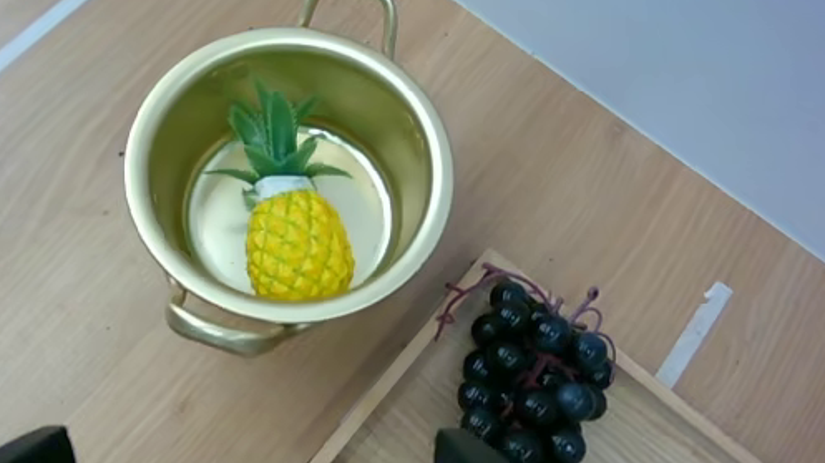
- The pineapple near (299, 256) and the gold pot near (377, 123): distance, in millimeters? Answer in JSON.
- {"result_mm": 102}
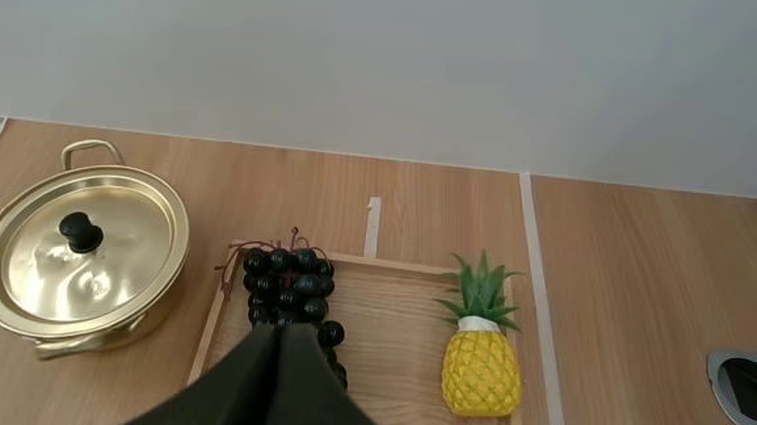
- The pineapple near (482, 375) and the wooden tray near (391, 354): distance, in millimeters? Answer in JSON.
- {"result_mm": 88}
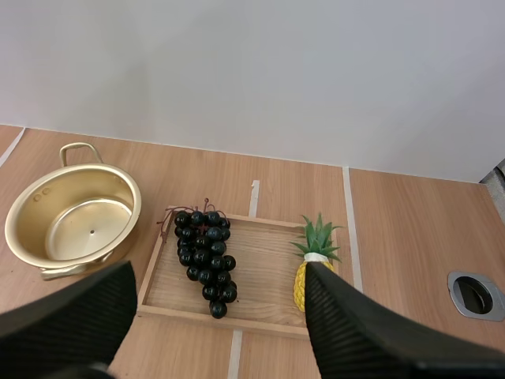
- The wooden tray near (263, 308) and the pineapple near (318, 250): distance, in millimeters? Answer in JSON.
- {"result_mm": 105}
